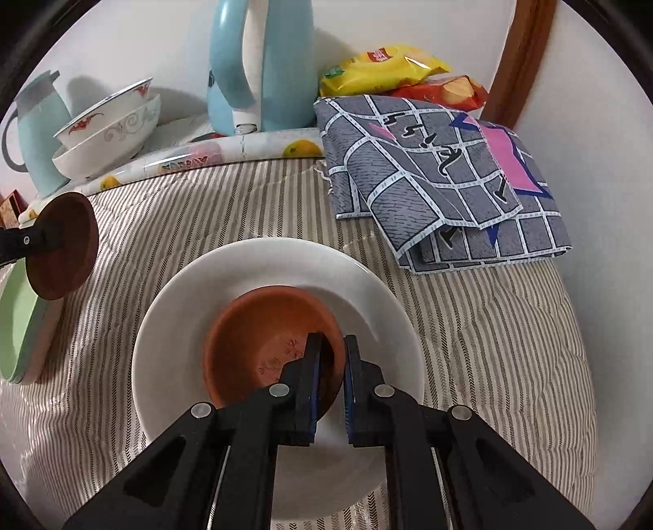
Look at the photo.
Is the orange-brown bowl at (265, 338) more than 6 centimetres from where the picture was taken? Write 1 for yes and 0 for no. 1
Range to the white bowl at (184, 294)? 10 centimetres
Depth to the spot at (180, 237), please. 19 centimetres
If you measured from the camera, how much farther would the spot at (521, 150) be than the spot at (320, 370)? 12 centimetres
Estimate the real-world distance between the spot at (521, 150) and the spot at (398, 117). 17 centimetres
I'd like the distance from the camera to the spot at (410, 418). 6 centimetres
Given the spot at (262, 162) and the spot at (398, 117), return the one closer to the camera. The spot at (398, 117)
If you stretched a string from the white bowl at (184, 294) straight to the orange-brown bowl at (265, 338), how long would it be? 5 centimetres
